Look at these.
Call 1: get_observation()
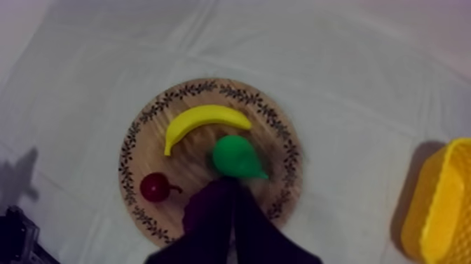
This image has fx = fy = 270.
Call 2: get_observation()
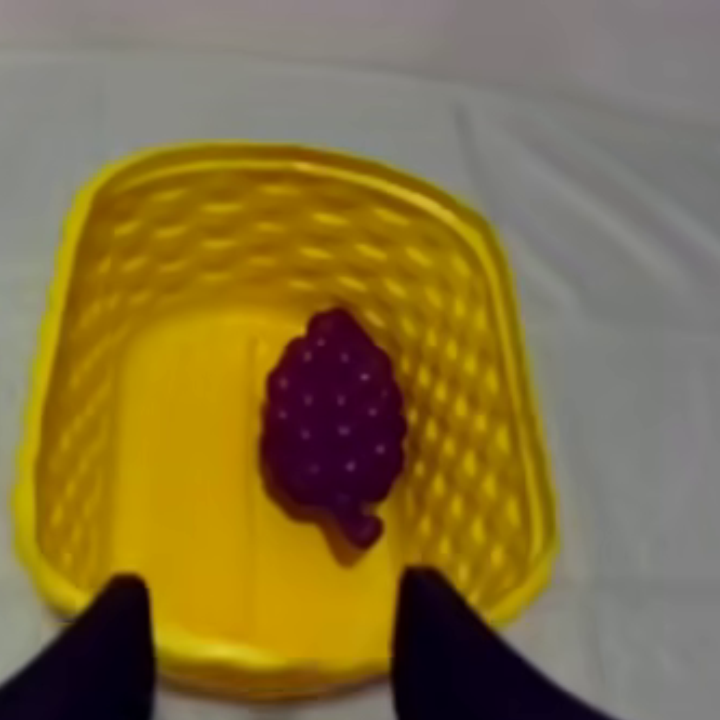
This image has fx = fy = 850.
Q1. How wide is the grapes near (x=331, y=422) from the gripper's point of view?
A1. around 6.1 cm

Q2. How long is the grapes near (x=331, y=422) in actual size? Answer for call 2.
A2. around 10.7 cm

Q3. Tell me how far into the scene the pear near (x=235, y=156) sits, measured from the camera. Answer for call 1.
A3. around 37.8 cm

